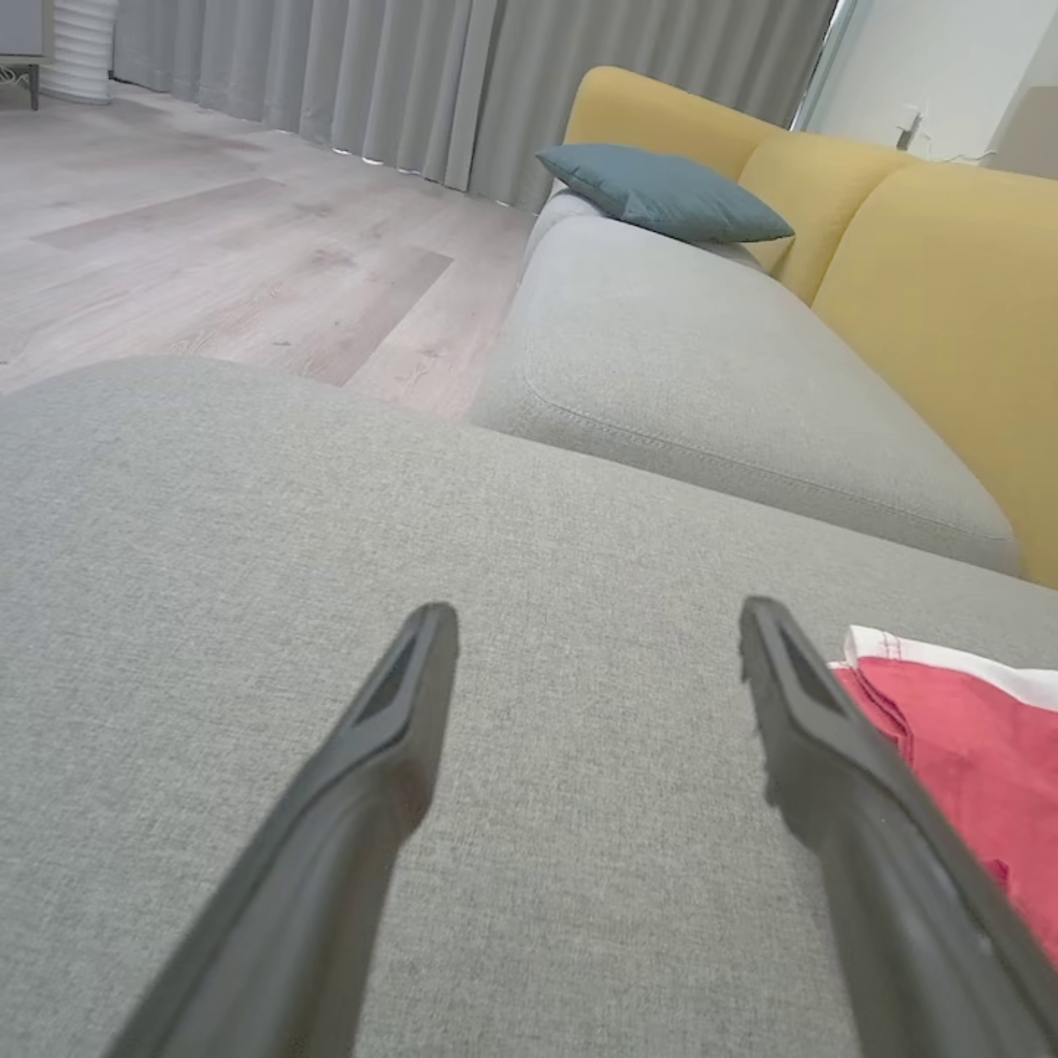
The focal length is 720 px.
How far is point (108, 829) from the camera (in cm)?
18.4
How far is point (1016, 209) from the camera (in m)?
0.999
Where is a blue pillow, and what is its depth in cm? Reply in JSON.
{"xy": [648, 188], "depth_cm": 158.4}
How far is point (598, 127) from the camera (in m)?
2.596
